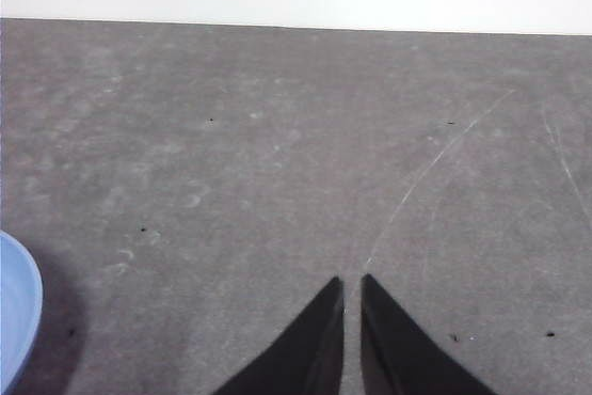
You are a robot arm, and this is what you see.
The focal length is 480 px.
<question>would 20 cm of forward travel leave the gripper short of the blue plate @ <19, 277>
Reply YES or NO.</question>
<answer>NO</answer>
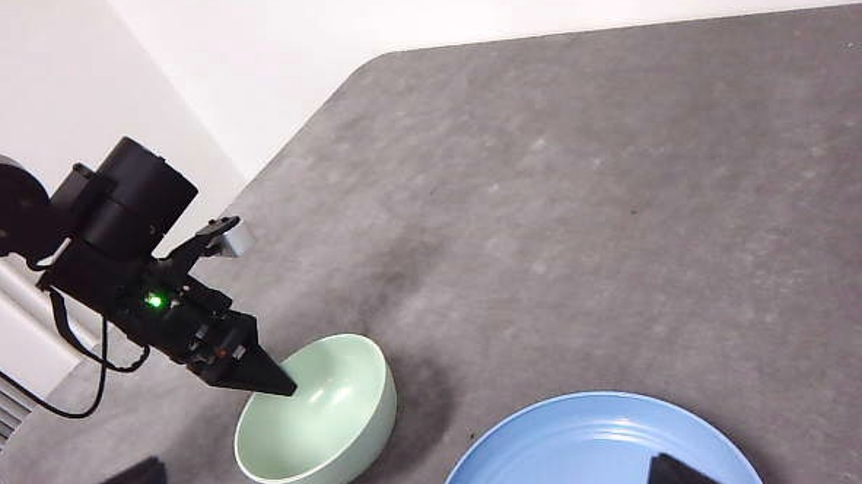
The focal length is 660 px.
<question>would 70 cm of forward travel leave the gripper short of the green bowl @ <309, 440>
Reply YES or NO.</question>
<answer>NO</answer>
